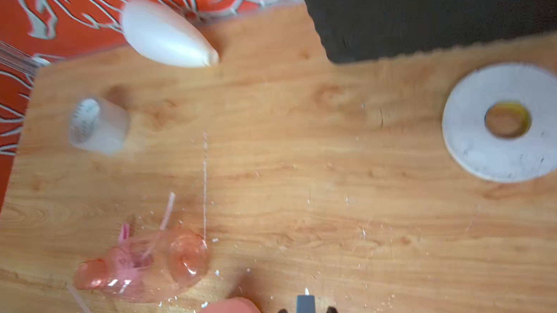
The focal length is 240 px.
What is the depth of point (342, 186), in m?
0.309
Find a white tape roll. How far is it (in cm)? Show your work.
Pixel: (520, 159)
Edge pixels: (512, 63), (512, 182)
Apparent size = 182 - 63 = 119 px
Real size ~ 12.4 cm
Depth = focal length * real size / apparent size = 240 * 12.4 / 119 = 25.0 cm
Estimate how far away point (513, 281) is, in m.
0.239
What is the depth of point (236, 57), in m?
0.403
